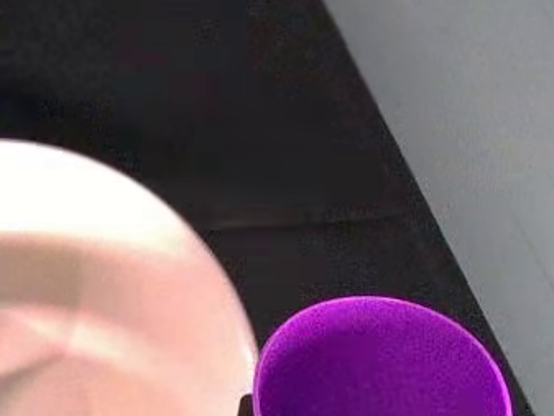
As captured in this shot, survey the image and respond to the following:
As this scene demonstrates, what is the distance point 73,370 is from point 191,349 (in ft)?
0.154

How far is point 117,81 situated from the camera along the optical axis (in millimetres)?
353

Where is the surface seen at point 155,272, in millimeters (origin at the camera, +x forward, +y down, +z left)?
(226, 22, 41)

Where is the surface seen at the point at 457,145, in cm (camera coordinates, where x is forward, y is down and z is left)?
(80.7, -8.0, -23.1)

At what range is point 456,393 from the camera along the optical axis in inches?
6.16

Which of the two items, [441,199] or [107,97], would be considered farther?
[441,199]

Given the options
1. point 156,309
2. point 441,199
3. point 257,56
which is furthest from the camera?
point 441,199

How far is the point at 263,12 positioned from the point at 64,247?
323 mm

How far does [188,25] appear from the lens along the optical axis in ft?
1.380

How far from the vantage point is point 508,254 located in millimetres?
771

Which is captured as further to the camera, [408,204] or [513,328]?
[513,328]

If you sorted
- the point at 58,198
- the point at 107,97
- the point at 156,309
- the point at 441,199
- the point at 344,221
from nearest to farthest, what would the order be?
the point at 58,198, the point at 156,309, the point at 107,97, the point at 344,221, the point at 441,199

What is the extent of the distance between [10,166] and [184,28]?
0.814 feet

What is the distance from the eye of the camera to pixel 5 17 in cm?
32.4

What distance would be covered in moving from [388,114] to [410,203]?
0.405 m

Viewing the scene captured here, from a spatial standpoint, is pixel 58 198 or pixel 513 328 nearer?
pixel 58 198

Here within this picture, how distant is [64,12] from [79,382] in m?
0.207

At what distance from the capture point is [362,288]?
0.407m

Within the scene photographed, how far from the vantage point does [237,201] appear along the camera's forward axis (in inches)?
14.63

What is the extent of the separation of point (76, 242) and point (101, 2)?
20.3 cm

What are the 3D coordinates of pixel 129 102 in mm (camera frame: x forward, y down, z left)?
(350, -57, 79)

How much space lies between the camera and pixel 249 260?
0.353 m

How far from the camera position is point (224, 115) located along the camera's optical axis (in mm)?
402
